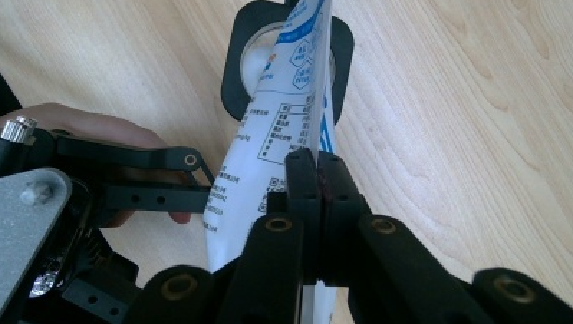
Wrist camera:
Question: Need depth of pixel x=204, y=215 from the camera. In inches, please. No need to be exact. Return JSON.
Answer: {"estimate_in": 6}

Question: Order pixel x=566, y=36 and pixel x=197, y=159 by distance to the camera: which is closest? Return JSON.
Answer: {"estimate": "pixel x=197, y=159"}

Question: So how far away from us is pixel x=384, y=171 in this picture? In inches, please. No need to be exact. Return JSON.
Answer: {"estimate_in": 11}

Question: Give the 3D distance separating pixel x=517, y=88 and pixel x=46, y=42. In inches, please. No need to be exact. Return JSON.
Answer: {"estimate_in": 16}

